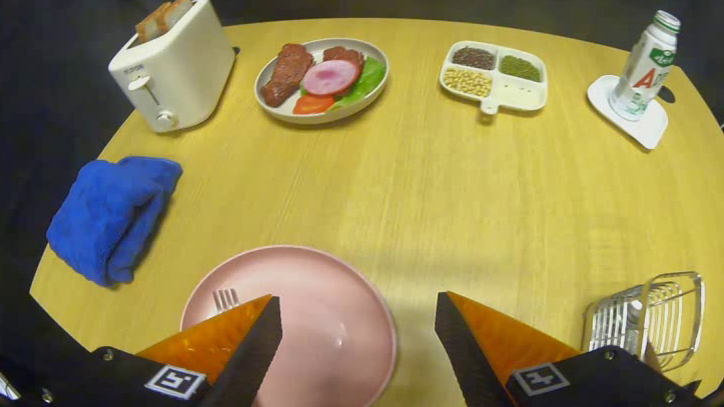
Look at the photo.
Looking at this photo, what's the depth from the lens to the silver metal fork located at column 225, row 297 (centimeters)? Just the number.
28.6
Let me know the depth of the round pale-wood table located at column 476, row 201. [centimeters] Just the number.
32.9
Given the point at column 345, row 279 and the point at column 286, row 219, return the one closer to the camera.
point at column 345, row 279
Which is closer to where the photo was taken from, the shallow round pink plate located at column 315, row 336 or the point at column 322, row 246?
shallow round pink plate located at column 315, row 336
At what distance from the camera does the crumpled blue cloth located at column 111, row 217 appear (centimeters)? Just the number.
27.9
